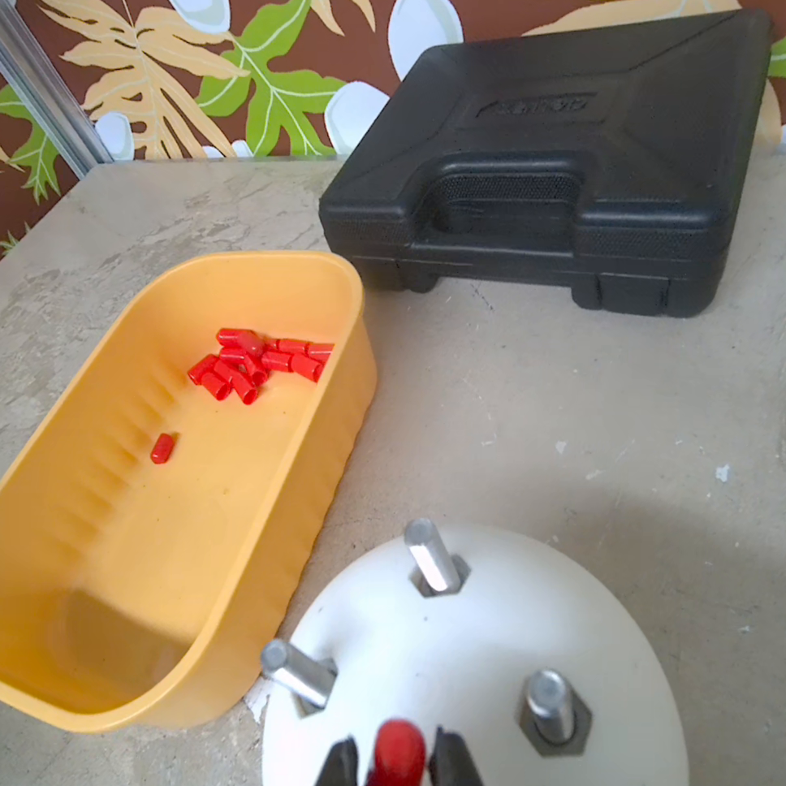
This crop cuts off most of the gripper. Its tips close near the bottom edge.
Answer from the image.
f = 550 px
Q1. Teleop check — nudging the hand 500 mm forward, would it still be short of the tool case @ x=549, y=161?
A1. No.

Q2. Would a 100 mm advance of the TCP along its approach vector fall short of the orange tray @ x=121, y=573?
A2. Yes.

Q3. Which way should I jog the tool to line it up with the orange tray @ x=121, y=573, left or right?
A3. left

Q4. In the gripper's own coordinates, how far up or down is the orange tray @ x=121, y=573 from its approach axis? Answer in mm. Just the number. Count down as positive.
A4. 106

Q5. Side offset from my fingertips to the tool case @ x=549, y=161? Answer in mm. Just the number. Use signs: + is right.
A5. 82

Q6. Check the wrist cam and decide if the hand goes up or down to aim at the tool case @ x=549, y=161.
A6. up

